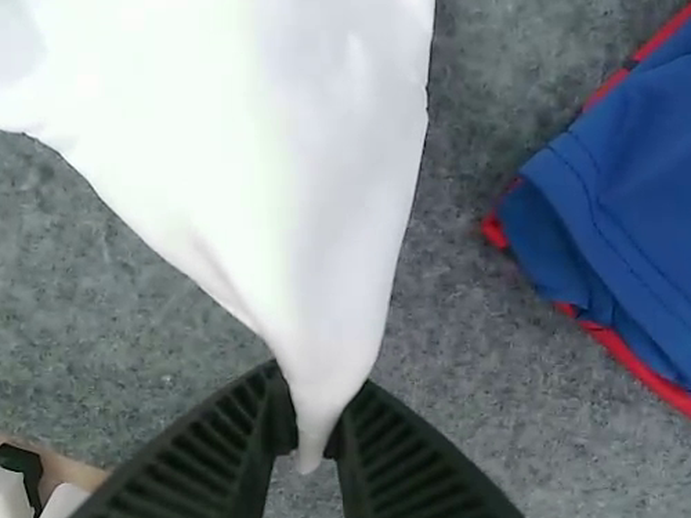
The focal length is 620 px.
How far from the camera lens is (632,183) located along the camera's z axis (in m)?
0.191

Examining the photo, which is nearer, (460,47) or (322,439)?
(322,439)

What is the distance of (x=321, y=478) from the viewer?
24.5 cm

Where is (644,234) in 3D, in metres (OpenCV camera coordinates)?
(0.095, -0.008, 0.197)

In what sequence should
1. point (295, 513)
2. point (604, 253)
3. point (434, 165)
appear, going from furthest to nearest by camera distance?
point (295, 513), point (434, 165), point (604, 253)

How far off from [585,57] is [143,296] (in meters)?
0.173

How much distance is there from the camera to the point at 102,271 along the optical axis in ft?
0.705

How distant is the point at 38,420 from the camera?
8.89 inches

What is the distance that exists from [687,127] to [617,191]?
2.7 centimetres

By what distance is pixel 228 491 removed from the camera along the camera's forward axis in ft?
0.305

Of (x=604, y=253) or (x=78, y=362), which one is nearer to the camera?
(x=604, y=253)

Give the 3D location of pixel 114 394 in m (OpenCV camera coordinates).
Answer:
(-0.084, 0.049, 0.227)

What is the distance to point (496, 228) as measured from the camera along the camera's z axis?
218mm

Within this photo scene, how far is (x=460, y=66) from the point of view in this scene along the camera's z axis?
0.210 meters

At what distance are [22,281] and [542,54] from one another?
192mm

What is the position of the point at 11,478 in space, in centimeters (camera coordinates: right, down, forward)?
(-12.1, 8.0, 22.7)

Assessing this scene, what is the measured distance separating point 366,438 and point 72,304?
0.147 meters

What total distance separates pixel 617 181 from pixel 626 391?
0.339ft

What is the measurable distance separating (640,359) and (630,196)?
6.5 cm

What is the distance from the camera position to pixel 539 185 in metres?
0.185

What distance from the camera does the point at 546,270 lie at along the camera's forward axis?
0.209 meters

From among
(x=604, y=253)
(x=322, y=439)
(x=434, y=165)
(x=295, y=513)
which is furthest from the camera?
(x=295, y=513)

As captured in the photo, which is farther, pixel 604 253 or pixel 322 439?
pixel 604 253
